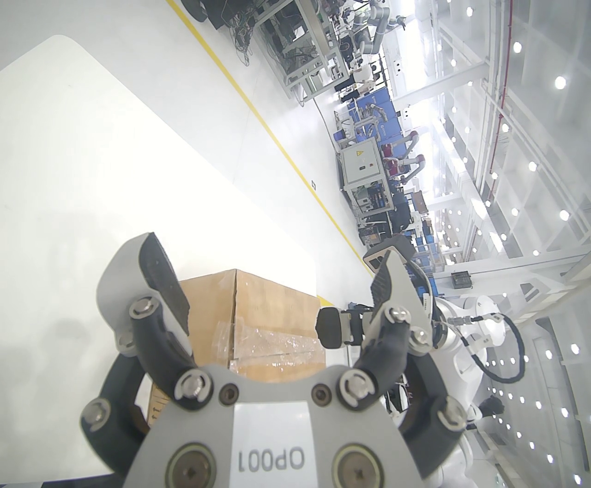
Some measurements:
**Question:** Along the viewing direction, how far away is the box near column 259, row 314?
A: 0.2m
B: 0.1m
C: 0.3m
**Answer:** C: 0.3m

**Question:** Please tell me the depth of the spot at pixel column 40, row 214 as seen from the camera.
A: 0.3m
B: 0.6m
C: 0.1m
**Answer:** A: 0.3m

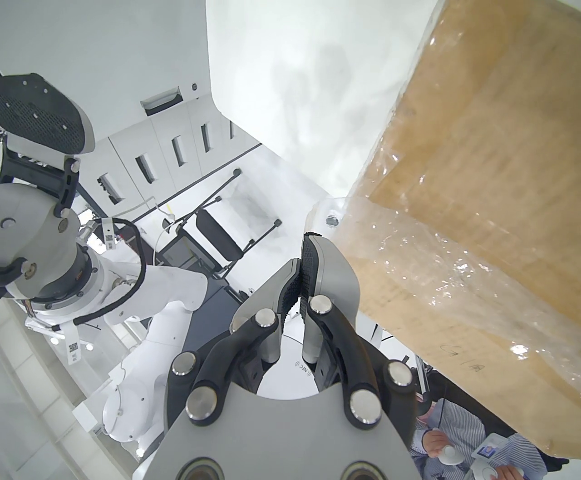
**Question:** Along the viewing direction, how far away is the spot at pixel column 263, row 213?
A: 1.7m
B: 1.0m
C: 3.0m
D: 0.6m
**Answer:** A: 1.7m

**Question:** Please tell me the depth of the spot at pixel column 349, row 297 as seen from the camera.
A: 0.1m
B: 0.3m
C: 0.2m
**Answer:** A: 0.1m

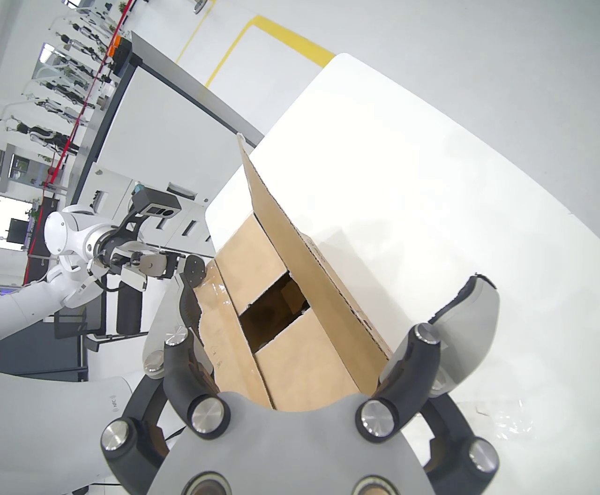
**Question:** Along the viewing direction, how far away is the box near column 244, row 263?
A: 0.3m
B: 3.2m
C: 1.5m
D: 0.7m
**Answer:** A: 0.3m

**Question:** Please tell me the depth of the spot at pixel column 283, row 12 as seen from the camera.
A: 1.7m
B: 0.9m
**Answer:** A: 1.7m

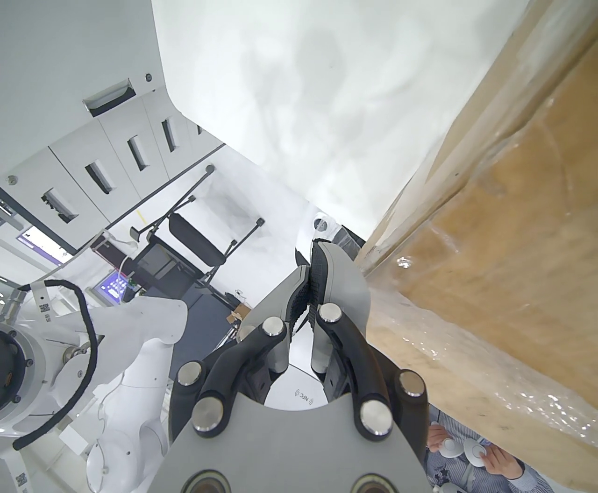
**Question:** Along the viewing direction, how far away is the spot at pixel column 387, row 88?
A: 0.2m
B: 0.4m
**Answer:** A: 0.2m

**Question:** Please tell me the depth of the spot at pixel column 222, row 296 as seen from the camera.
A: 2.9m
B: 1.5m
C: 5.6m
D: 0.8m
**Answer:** A: 2.9m

